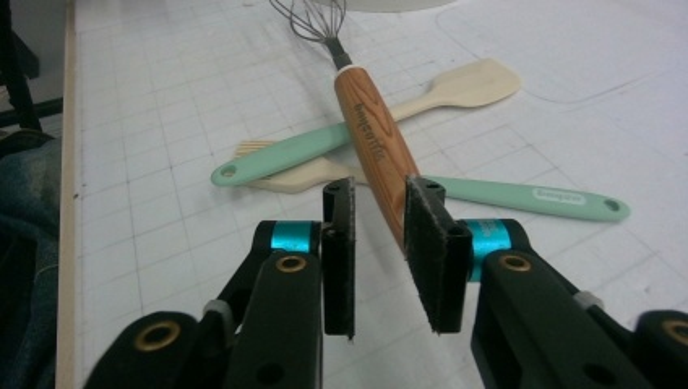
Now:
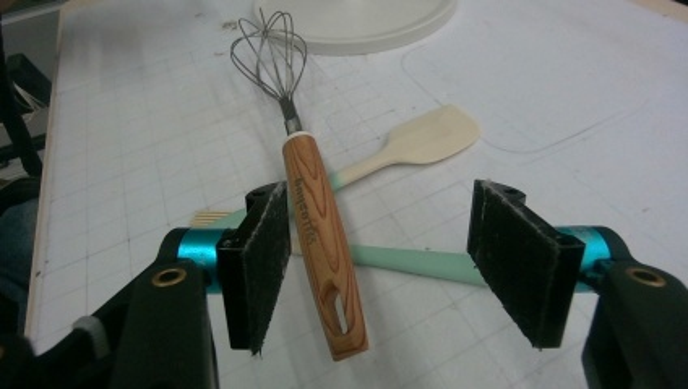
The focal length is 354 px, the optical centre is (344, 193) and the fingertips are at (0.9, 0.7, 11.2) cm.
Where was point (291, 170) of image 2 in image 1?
[349, 98]
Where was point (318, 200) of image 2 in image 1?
[383, 121]
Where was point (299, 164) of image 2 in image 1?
[357, 91]
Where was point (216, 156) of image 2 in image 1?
[256, 95]
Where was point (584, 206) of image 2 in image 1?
[629, 149]
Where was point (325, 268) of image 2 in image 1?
[397, 180]
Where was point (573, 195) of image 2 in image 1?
[617, 140]
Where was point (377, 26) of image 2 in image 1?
out of view
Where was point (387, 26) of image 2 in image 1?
out of view
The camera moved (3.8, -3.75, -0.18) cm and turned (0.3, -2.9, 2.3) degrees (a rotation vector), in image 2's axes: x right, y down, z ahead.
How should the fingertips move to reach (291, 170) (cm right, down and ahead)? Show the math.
Match in image 1: (349, 98)
Lens distortion: small
With the camera's turn undone = (349, 98) rotated by (-0.3, 2.9, -2.3) degrees = (363, 99)
Parallax in x = 363 − 291 = 72 px
Pixels from centre = 363 − 344 = 19 px
Depth = (focal length × move right − pixels from centre × move ahead) ÷ parallax = (354 × 3.8 − 19 × (-0.18)) ÷ 72 = (1345.2 − (-3.42)) ÷ 72 = 1348.62 ÷ 72 = 18.7 cm
Right of the camera = (x − centre x) × depth ÷ focal length = (291 − 344) × 18.7 ÷ 354 = -2.8 cm
Down from the camera = (y − centre y) × depth ÷ focal length = (170 − 193) × 18.7 ÷ 354 = -1.2 cm
Offset = (right, down, depth) − fingertips = (-2.8, -1.2, 18.7) − (0.9, 0.7, 11.2) = (-3.7, -1.9, 7.5) cm
Is that point where the fingertips would close? no
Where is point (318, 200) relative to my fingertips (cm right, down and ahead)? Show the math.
Match in image 1: (383, 121)
Lens distortion: small
With the camera's turn undone = (383, 121) rotated by (-0.3, 2.9, -2.3) degrees = (398, 121)
Parallax in x = 398 − 318 = 80 px
Pixels from centre = 398 − 344 = 54 px
Depth = (focal length × move right − pixels from centre × move ahead) ÷ parallax = (354 × 3.8 − 54 × (-0.18)) ÷ 80 = (1345.2 − (-9.72)) ÷ 80 = 1354.92 ÷ 80 = 16.9 cm
Right of the camera = (x − centre x) × depth ÷ focal length = (318 − 344) × 16.9 ÷ 354 = -1.2 cm
Down from the camera = (y − centre y) × depth ÷ focal length = (200 − 193) × 16.9 ÷ 354 = 0.3 cm
Offset = (right, down, depth) − fingertips = (-1.2, 0.3, 16.9) − (0.9, 0.7, 11.2) = (-2.1, -0.4, 5.7) cm
Is that point where the fingertips would close? no
